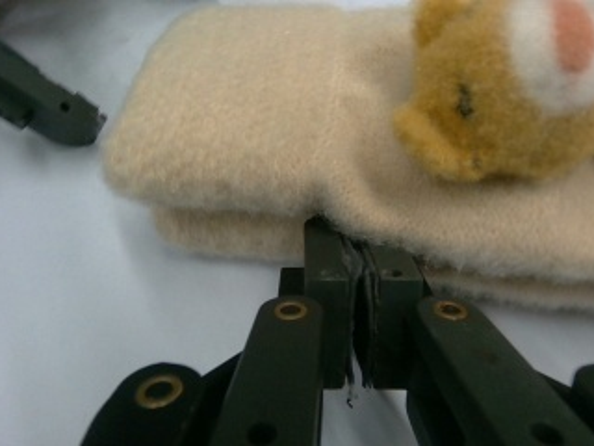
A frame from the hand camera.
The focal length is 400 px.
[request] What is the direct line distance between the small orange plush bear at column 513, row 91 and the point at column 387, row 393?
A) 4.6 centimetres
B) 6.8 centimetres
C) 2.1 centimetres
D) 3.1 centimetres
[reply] B
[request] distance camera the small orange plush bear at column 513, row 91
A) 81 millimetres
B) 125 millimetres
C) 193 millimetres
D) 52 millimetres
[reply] A
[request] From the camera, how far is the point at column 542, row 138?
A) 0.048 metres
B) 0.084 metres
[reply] B
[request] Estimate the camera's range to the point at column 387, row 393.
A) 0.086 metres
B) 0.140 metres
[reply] A
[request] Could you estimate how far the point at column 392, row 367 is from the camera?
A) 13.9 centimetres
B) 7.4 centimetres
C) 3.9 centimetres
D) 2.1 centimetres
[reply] B
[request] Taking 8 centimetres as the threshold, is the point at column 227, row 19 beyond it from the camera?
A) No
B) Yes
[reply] B
